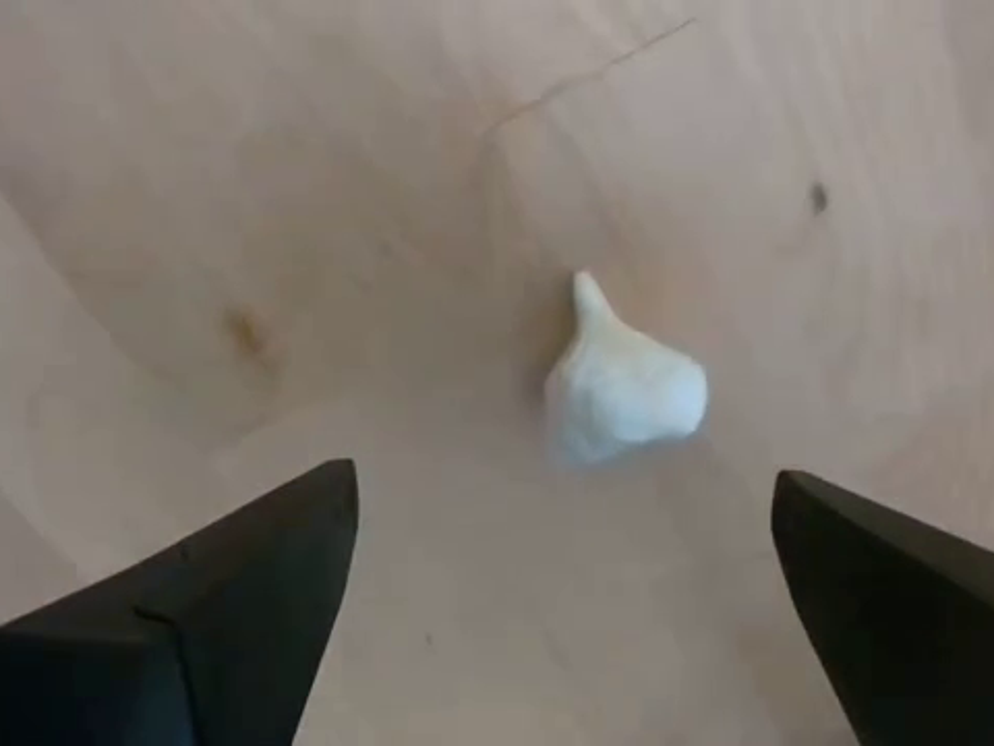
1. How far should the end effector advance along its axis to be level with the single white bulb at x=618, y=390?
2.3 centimeters
